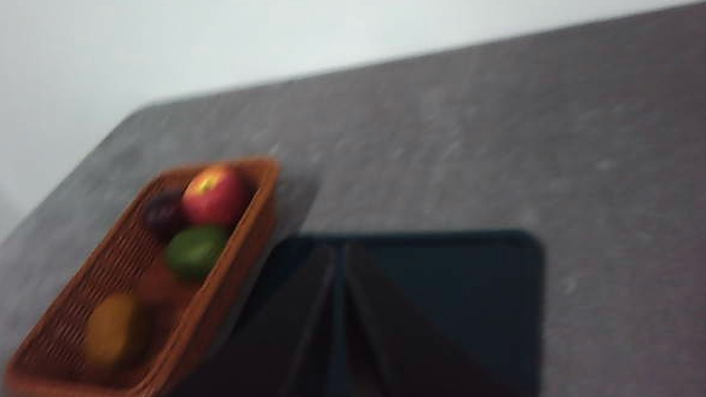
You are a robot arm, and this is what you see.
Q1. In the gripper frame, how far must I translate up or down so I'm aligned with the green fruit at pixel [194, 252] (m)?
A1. down: 0.232

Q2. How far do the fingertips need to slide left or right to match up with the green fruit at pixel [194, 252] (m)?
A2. left: 0.139

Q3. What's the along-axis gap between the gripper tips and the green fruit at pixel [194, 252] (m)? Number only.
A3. 0.351

